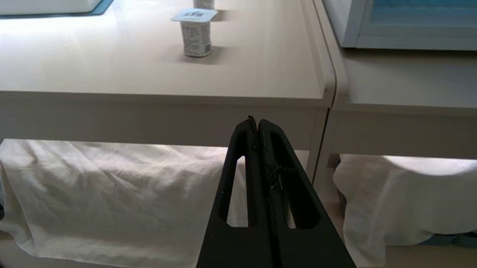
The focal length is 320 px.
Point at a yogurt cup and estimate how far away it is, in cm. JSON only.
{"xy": [195, 18], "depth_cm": 48.8}
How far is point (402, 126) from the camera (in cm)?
44.3
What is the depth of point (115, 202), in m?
0.796
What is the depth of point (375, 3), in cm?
53.2
